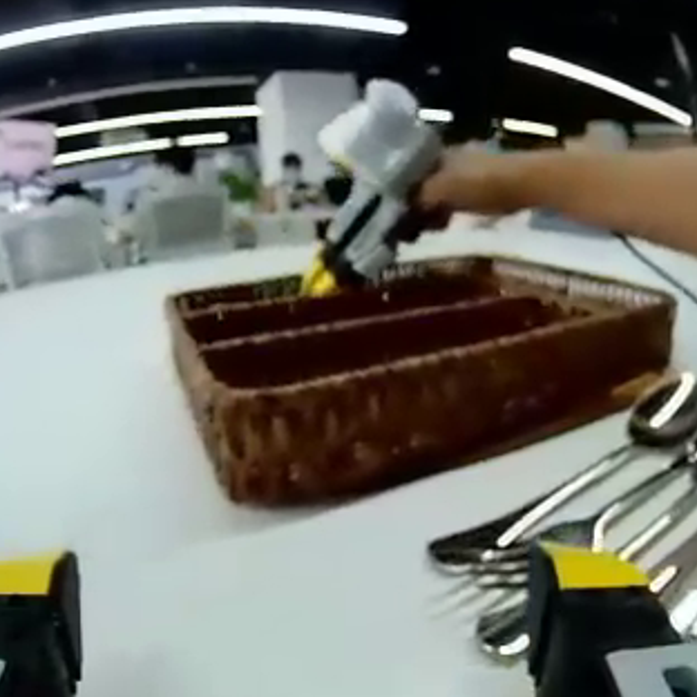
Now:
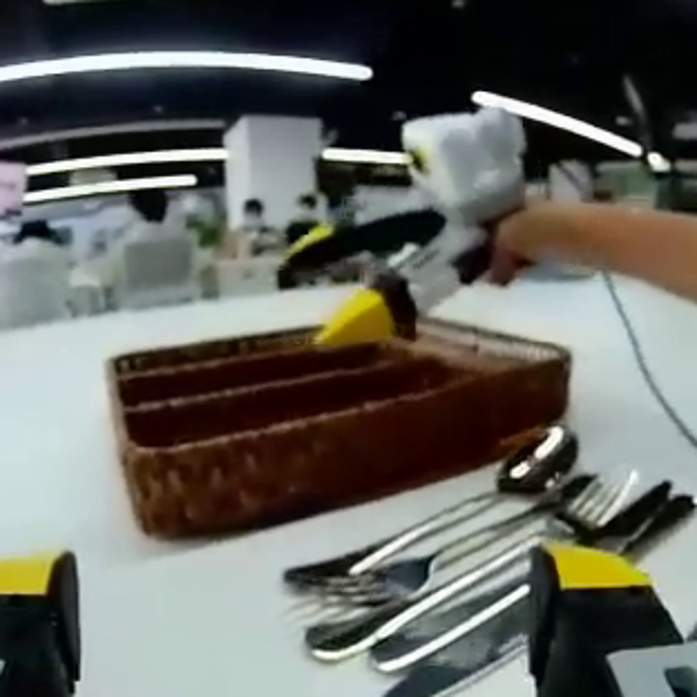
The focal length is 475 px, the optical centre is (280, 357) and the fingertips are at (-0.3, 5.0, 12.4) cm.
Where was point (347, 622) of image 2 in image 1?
[511, 609]
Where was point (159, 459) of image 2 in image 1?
[261, 402]
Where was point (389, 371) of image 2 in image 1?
[494, 309]
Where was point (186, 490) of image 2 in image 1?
[293, 443]
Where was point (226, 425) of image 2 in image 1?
[328, 365]
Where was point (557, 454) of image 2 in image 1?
[691, 402]
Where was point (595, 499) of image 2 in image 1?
out of view
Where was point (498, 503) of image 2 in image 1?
[636, 458]
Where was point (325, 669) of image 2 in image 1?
[496, 665]
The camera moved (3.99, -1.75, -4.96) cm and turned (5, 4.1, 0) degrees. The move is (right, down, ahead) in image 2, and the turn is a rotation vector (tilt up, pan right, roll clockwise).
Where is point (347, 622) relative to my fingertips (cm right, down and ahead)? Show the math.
In image 1: (511, 609)
Lens distortion: too large to triangulate
Depth by eye ≈ 16.7 cm
Right of the camera ≈ 2.7 cm
Down from the camera ≈ 10.6 cm
Offset = (right, down, depth) − fingertips = (2.7, 10.6, 16.7) − (-0.3, 5.0, 12.4) = (3.0, 5.6, 4.3) cm
Would closing now pinch that exact spot? no
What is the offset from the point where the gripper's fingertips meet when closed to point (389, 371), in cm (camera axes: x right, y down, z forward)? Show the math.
In image 1: (494, 309)
Lens distortion: too large to triangulate
Depth by eye ≈ 36.9 cm
Right of the camera ≈ 8.6 cm
Down from the camera ≈ 1.2 cm
Offset = (right, down, depth) − fingertips = (8.6, 1.2, 36.9) − (-0.3, 5.0, 12.4) = (8.9, -3.8, 24.5) cm
Would closing now pinch that exact spot? no
